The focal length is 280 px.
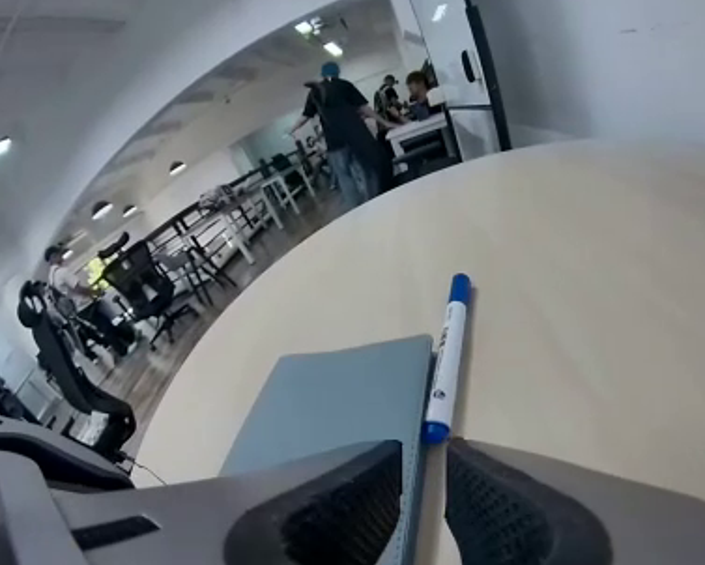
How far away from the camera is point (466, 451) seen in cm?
8.5

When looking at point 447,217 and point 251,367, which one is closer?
point 251,367

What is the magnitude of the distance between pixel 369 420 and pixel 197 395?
233mm

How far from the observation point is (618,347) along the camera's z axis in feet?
0.384

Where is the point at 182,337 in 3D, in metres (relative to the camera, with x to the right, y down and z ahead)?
(-1.882, 0.570, 2.969)

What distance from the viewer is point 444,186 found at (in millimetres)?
503

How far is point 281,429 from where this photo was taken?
189mm

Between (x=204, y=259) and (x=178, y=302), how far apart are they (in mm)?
624

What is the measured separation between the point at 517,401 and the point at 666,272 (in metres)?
0.160

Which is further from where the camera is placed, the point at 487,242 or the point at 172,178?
the point at 172,178

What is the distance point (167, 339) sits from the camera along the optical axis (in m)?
3.194

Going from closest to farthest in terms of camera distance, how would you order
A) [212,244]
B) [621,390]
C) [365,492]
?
[365,492]
[621,390]
[212,244]

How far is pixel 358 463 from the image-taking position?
8.4cm

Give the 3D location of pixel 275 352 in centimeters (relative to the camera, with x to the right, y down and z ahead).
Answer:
(-8.0, 7.0, 28.8)

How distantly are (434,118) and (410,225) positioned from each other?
99.13 inches

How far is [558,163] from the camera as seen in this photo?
378mm

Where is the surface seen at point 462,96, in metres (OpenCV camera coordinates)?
(0.464, -0.867, 1.110)

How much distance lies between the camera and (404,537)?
0.329 ft

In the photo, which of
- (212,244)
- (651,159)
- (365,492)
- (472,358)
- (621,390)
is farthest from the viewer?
(212,244)

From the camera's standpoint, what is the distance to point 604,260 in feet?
0.565

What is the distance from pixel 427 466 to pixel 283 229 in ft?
16.093

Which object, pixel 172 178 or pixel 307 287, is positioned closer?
pixel 307 287

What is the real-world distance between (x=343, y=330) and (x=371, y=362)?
0.067m
